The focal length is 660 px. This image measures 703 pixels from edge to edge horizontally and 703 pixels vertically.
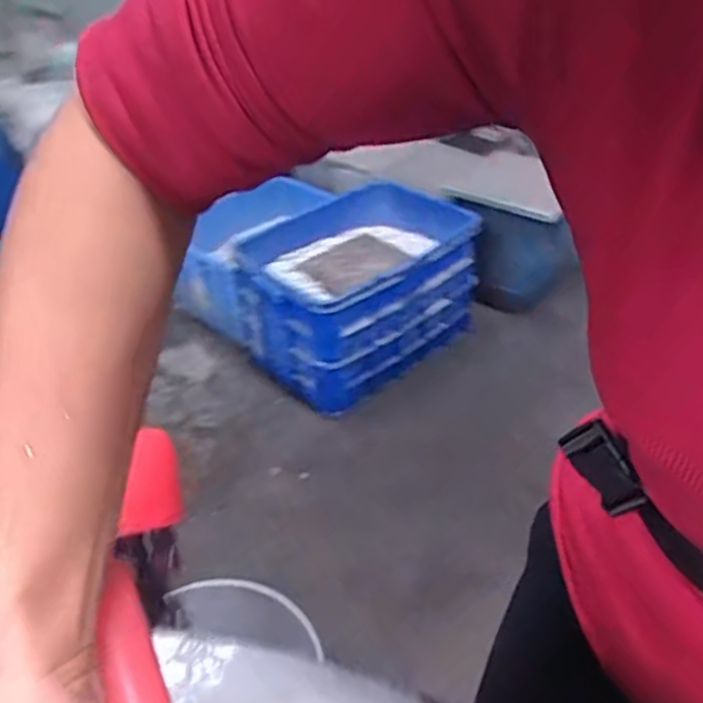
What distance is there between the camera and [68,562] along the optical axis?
0.219 m

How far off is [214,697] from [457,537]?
4.152 ft

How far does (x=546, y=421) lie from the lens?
1647 millimetres

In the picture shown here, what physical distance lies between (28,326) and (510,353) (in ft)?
6.086

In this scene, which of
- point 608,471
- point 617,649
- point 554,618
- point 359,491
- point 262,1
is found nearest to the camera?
point 262,1

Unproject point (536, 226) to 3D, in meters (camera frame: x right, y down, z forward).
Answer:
(0.596, -0.404, 2.114)

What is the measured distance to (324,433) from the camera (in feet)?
5.816

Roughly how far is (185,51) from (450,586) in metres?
1.335

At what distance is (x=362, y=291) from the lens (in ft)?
5.505

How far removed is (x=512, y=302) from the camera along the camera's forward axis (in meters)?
2.099

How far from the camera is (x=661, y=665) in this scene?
39.0cm

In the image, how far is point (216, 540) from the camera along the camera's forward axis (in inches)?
57.06

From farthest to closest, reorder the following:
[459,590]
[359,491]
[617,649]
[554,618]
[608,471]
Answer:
[359,491], [459,590], [554,618], [617,649], [608,471]

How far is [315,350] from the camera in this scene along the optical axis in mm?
1695

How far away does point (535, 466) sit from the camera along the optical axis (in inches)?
62.13

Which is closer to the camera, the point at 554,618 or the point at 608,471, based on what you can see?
the point at 608,471

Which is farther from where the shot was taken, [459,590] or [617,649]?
[459,590]

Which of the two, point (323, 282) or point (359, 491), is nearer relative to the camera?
point (359, 491)

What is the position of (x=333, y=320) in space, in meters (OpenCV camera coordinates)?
(-0.045, -0.078, 1.659)

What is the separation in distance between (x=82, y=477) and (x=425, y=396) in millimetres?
1718

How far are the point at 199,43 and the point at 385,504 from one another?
1.532 meters

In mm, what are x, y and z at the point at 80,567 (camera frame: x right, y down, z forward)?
(-92, 73, 223)

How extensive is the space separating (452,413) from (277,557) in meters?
0.675
